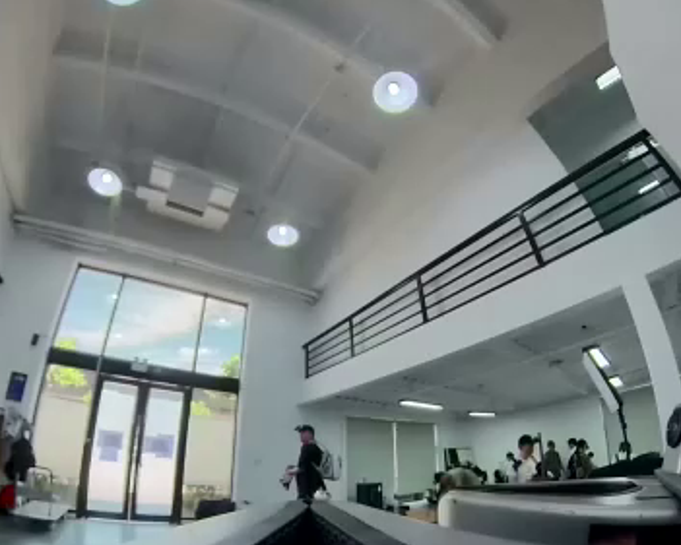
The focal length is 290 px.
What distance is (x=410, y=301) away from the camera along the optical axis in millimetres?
3755

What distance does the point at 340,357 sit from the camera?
450.5 centimetres

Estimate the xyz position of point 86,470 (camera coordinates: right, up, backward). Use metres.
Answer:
(-3.479, -2.460, -2.470)

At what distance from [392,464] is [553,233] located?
5183 mm

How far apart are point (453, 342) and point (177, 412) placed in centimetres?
397.7

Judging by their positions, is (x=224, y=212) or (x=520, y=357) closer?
(x=520, y=357)

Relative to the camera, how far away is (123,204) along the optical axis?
433.5cm

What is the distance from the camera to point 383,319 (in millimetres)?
3853

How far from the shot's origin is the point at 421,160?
418.1 cm

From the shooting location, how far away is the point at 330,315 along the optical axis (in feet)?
16.69

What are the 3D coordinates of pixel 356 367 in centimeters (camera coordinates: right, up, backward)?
(22.8, -127.9, -384.8)

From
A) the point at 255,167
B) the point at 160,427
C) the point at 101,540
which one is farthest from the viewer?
the point at 255,167

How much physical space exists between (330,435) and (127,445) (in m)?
3.48

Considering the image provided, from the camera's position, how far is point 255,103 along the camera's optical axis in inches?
152.60

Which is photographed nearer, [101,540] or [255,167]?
[101,540]

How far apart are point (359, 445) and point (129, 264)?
17.766 feet

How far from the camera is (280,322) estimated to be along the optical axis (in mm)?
5384

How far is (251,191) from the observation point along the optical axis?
15.766ft

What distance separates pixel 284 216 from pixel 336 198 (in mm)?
958

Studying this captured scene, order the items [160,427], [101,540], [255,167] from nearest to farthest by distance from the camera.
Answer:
[101,540] < [160,427] < [255,167]

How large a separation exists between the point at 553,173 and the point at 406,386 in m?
3.37

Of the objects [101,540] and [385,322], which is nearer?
[101,540]

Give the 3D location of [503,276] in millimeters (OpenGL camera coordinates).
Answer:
(1656, 25, -2900)
